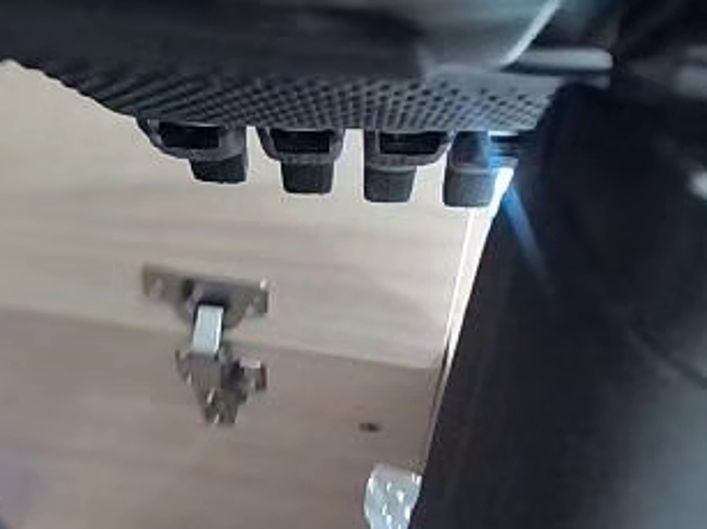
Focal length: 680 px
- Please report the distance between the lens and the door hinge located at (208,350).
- 31.7 centimetres
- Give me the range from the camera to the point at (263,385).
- 34.8 centimetres
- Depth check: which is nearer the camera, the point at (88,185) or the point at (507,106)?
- the point at (507,106)
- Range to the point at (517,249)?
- 6.0 centimetres
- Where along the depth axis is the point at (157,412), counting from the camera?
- 39.3 centimetres
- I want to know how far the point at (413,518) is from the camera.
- 8.0 centimetres
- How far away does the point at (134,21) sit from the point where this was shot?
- 5.2 centimetres
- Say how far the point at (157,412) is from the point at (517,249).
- 36.7 centimetres
